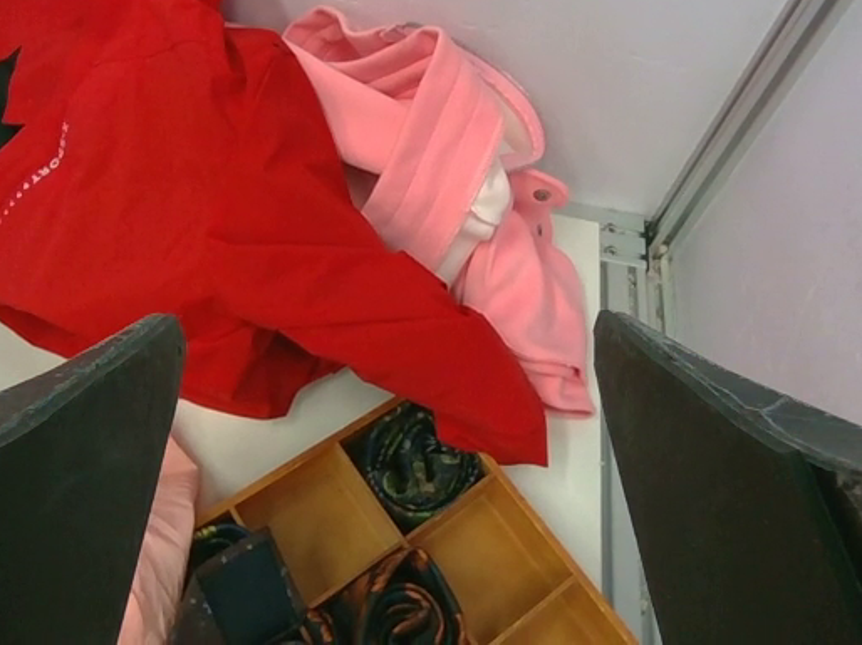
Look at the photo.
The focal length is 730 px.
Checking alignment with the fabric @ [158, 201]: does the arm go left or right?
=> Going by the photo, left.
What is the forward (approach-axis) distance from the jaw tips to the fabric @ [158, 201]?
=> Around 0.256 metres to go.
